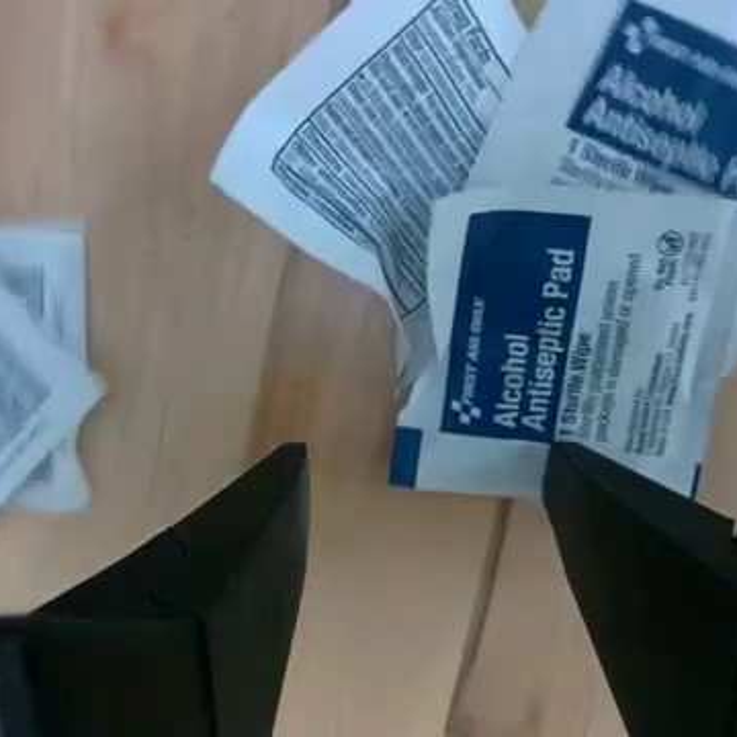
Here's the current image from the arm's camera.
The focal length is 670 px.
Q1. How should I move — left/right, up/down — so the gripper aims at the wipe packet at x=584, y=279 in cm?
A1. 2.0 to the right, 3.3 up

